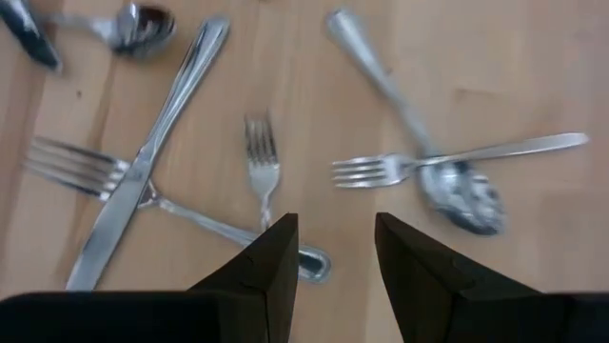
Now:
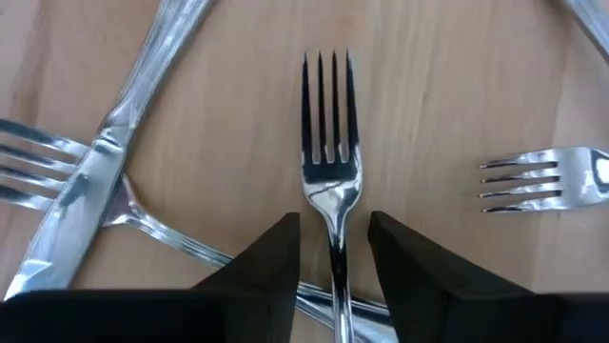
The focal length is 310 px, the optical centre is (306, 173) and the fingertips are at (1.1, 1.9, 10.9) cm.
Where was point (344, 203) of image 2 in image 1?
[269, 188]
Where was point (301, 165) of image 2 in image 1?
[247, 169]
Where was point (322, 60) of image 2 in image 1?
[255, 116]
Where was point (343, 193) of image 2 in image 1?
[269, 183]
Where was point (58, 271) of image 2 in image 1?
[109, 238]
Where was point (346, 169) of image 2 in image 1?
[270, 170]
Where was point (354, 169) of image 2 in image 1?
[274, 170]
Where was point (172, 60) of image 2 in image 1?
[175, 119]
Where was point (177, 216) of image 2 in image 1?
[180, 198]
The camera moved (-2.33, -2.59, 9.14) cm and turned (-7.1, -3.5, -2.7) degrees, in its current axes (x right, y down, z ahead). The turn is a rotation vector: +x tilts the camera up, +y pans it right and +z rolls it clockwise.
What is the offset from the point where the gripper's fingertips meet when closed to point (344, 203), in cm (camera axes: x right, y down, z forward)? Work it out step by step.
Match in image 1: (269, 188)
Lens distortion: small
Corrected for the turn = (269, 188) rotated by (7.1, 3.5, 2.7) degrees = (288, 148)
Parallax in x = 288 - 344 = -56 px
Pixels from centre = 288 - 306 = -18 px
Depth = (focal length * move right - pixels from centre * move ahead) / parallax = (310 * (-2.33) - (-18) * 9.14) / (-56) = (-722.3 - (-164.52)) / (-56) = -557.78 / (-56) = 10.0 cm
Right of the camera = (x - centre x) * depth / focal length = (344 - 306) * 10.0 / 310 = 1.2 cm
Down from the camera = (y - centre y) * depth / focal length = (203 - 173) * 10.0 / 310 = 1.0 cm
Offset = (right, down, depth) - fingertips = (1.2, 1.0, 10.0) - (1.1, 1.9, 10.9) = (0.1, -0.9, -0.9) cm
Between the fingers? maybe
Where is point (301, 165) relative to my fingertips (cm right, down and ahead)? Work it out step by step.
Match in image 1: (247, 169)
Lens distortion: small
Corrected for the turn = (247, 169) rotated by (7.1, 3.5, 2.7) degrees = (267, 128)
Parallax in y = 128 - 165 = -37 px
Pixels from centre = 128 - 173 = -45 px
Depth = (focal length * move down - pixels from centre * move ahead) / parallax = (310 * (-2.59) - (-45) * 9.14) / (-37) = (-802.9 - (-411.3)) / (-37) = -391.6 / (-37) = 10.6 cm
Right of the camera = (x - centre x) * depth / focal length = (301 - 306) * 10.6 / 310 = -0.2 cm
Down from the camera = (y - centre y) * depth / focal length = (165 - 173) * 10.6 / 310 = -0.3 cm
Offset = (right, down, depth) - fingertips = (-0.2, -0.3, 10.6) - (1.1, 1.9, 10.9) = (-1.3, -2.2, -0.3) cm
Between the fingers? no
